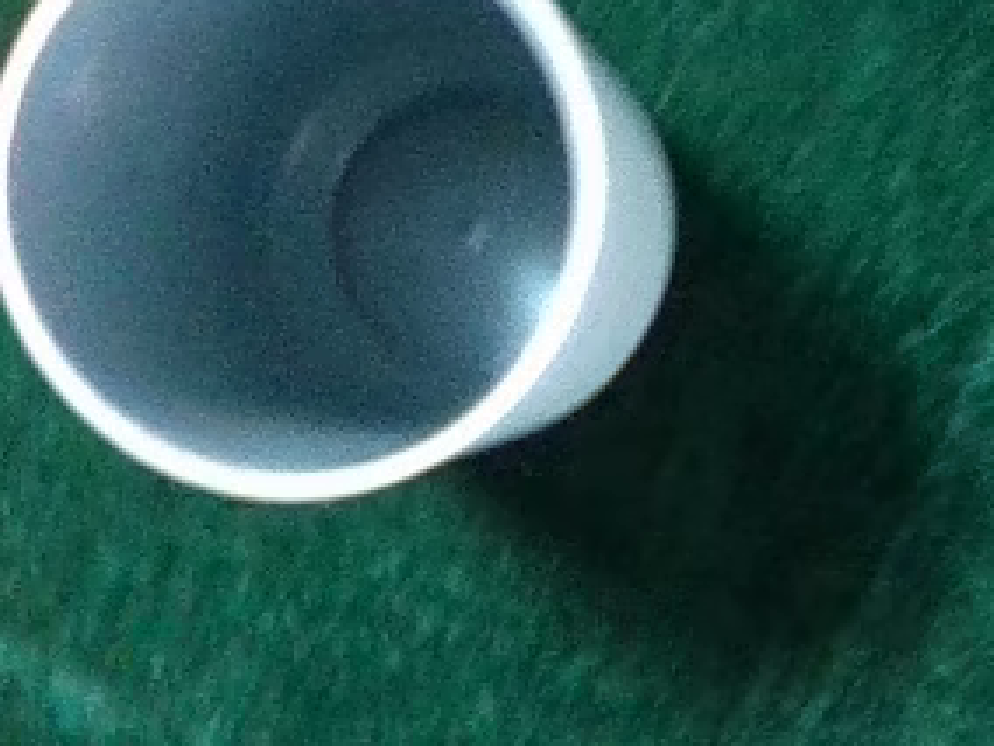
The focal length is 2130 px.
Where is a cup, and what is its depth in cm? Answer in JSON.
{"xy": [330, 211], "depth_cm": 34.8}
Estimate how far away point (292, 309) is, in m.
0.337
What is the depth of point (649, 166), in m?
0.299
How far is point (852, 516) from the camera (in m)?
0.342
